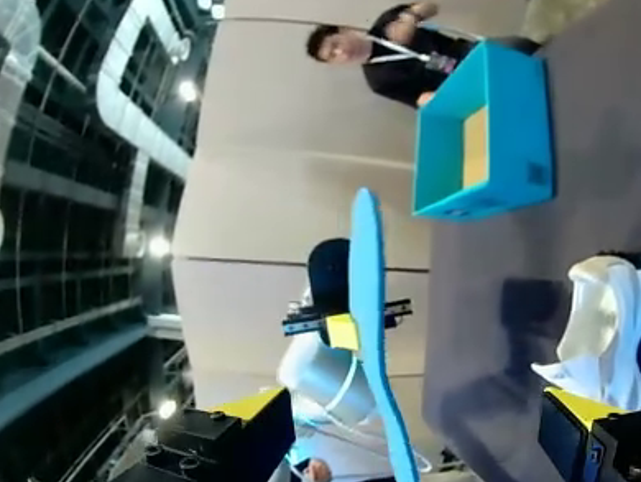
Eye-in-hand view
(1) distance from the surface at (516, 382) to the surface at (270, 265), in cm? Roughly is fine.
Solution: 141 centimetres
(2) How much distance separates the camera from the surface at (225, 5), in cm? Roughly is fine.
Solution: 171 centimetres
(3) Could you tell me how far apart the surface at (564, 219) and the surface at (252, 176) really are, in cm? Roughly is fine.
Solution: 170 centimetres
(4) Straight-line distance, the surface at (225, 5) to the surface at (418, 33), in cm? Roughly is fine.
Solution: 117 centimetres
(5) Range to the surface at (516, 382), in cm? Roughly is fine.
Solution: 55 centimetres
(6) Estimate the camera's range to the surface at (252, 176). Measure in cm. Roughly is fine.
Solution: 193 centimetres
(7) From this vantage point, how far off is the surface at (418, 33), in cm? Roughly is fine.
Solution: 147 centimetres
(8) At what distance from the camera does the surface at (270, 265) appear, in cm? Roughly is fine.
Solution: 180 centimetres
